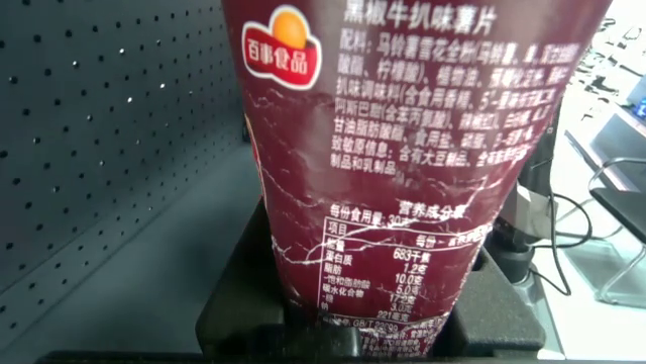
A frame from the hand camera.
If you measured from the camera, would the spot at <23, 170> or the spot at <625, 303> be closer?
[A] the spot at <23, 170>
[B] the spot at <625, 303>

A

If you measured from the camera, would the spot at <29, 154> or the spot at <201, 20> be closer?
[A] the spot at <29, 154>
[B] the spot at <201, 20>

A

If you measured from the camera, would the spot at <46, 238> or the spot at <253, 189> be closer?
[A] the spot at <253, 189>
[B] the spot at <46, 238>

B

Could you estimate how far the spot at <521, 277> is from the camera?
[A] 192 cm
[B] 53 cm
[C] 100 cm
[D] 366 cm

B

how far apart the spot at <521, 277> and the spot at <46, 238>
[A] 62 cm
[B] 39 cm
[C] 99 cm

A

